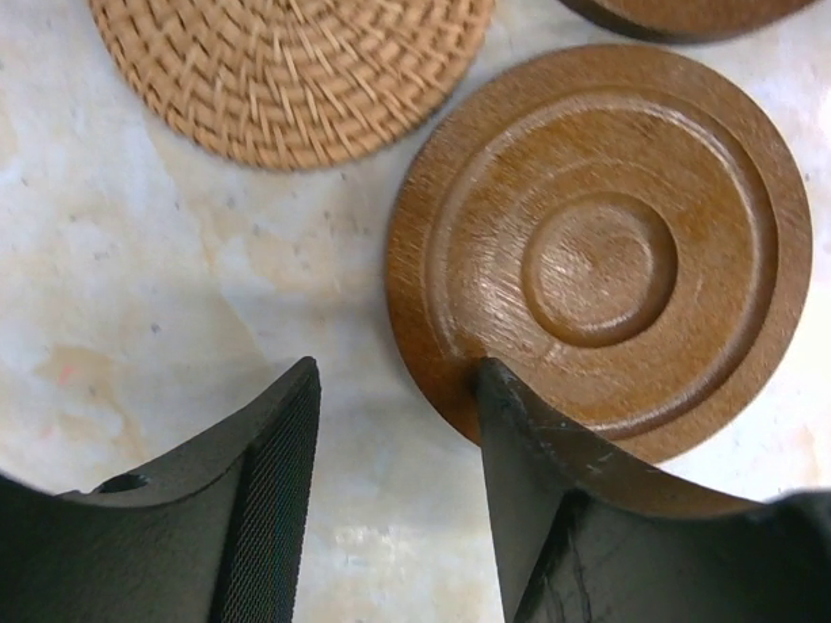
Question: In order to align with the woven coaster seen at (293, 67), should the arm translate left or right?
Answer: left

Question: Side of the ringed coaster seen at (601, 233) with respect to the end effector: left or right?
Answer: right

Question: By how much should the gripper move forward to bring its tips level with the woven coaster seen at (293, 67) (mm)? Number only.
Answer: 52

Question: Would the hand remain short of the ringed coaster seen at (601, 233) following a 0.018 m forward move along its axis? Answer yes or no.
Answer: Yes.

